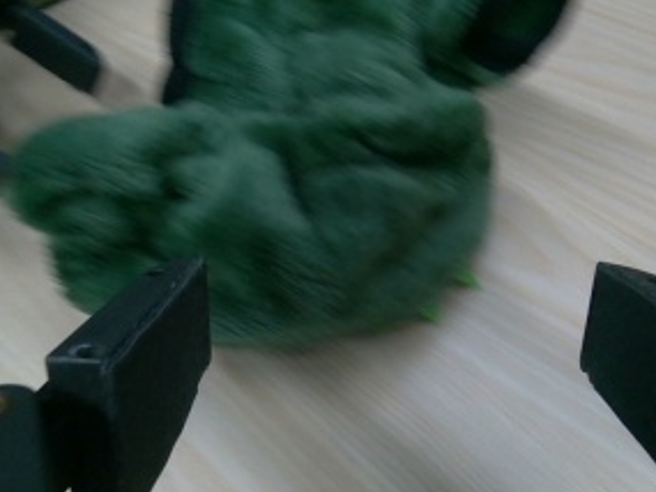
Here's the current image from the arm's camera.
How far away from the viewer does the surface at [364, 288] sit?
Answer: Maybe 6.0in.
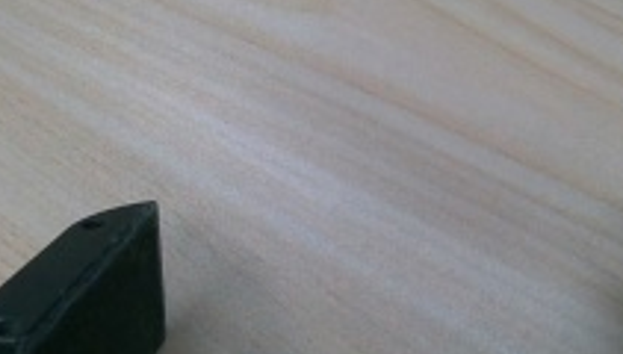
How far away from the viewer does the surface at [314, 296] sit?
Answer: Maybe 4.2in.
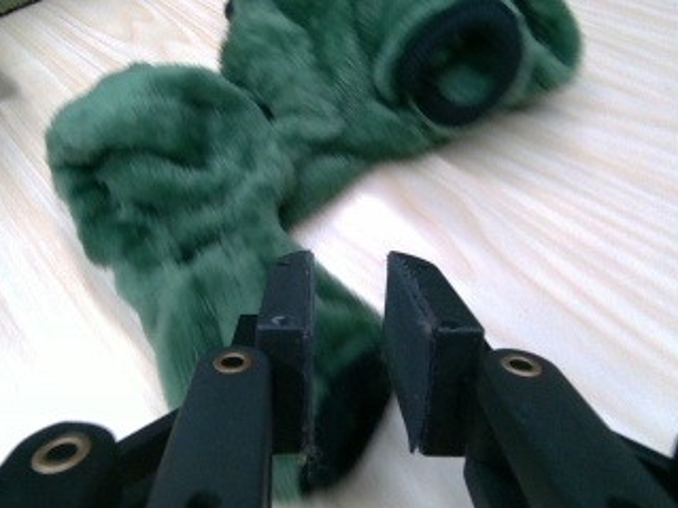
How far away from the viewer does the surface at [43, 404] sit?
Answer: Maybe 5.8in.
